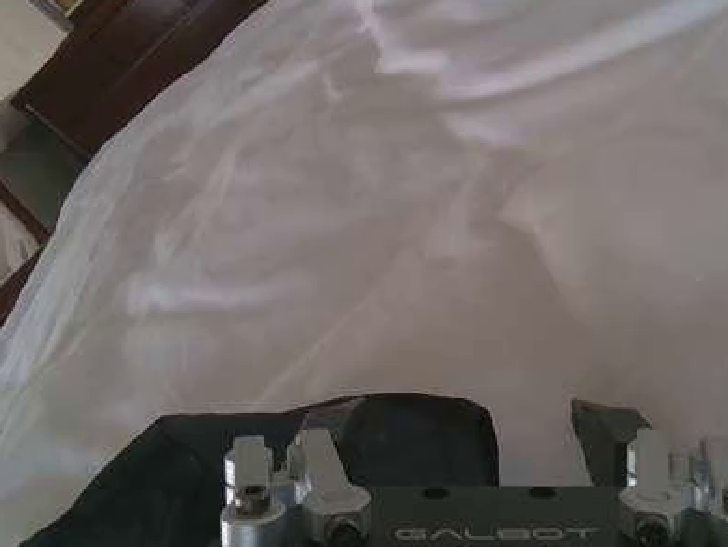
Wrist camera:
**What's the range from the camera to point (x=285, y=333)?
A. 10.6 cm
B. 41.0 cm
C. 80.6 cm
D. 20.8 cm**
B

**What's the range from the camera to point (x=131, y=2)?
A. 274.7 cm
B. 571.0 cm**
A

**What's the range from the camera to point (x=332, y=121)?
A. 179.2 cm
B. 98.0 cm
C. 53.6 cm**
C

**What's the range from the camera to point (x=280, y=43)?
A. 162.0 cm
B. 292.7 cm
C. 89.7 cm**
C

**What's the range from the camera to point (x=4, y=373)?
A. 153.7 cm
B. 82.9 cm
C. 285.1 cm
D. 528.8 cm**
B

**What's the range from the camera to point (x=203, y=183)?
A. 33.2 cm
B. 71.9 cm**
B

**What's the distance to point (x=242, y=313) from the camera position?
A. 45.0 cm
B. 95.6 cm**
A

